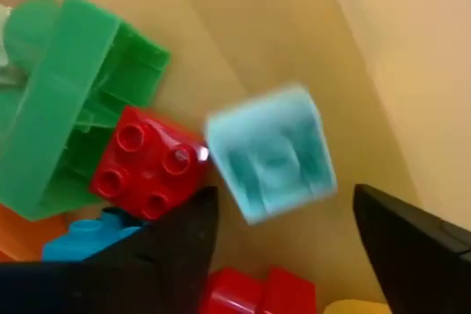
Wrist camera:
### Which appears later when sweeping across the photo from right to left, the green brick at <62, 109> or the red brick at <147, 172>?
the green brick

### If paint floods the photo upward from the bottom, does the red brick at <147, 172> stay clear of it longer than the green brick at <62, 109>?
no

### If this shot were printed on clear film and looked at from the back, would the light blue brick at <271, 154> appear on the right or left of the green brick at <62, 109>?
left

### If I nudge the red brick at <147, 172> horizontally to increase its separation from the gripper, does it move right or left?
left

